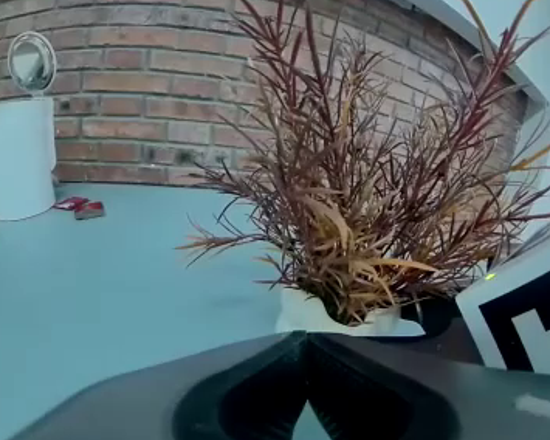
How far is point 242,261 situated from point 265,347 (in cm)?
25.1

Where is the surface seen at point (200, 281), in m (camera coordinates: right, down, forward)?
(-0.094, 0.076, 0.284)

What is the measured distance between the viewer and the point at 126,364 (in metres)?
0.166

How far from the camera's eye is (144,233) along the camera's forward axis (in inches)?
14.48

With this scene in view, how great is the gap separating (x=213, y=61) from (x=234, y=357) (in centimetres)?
62.7

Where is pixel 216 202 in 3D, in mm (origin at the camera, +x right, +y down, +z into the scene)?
(-137, -42, 541)

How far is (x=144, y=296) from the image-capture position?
0.796 feet

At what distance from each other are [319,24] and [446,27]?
1.608 ft

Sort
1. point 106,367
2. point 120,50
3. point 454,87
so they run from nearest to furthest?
point 106,367 → point 120,50 → point 454,87

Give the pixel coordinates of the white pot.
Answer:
[336,315]

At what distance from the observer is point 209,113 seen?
556 millimetres

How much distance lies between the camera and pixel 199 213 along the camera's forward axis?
46.9 cm

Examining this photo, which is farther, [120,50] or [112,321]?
[120,50]

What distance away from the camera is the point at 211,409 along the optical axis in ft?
0.179

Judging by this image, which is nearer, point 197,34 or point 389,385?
point 389,385

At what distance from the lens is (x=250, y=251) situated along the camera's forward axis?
36.0 cm

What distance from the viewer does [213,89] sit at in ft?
1.752

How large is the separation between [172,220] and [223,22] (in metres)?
0.487
